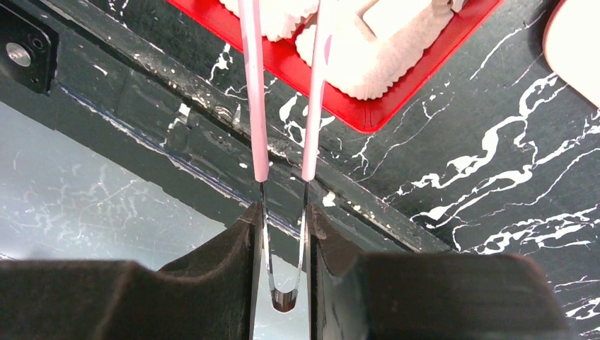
Of the spot at column 572, row 65 and the spot at column 122, row 84, which has the smaller depth?
The spot at column 572, row 65
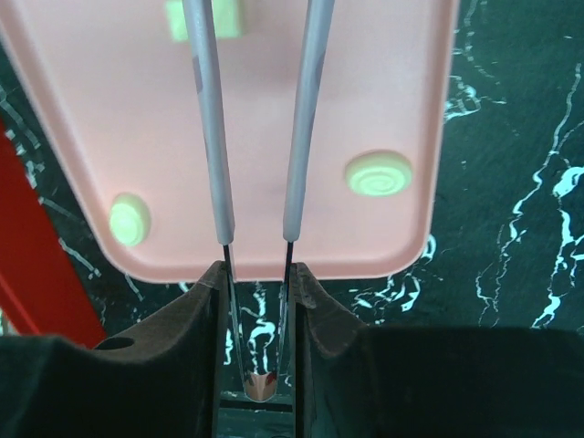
Of the spot at column 510, row 34 and the spot at column 26, row 203, which has the smaller depth?
The spot at column 510, row 34
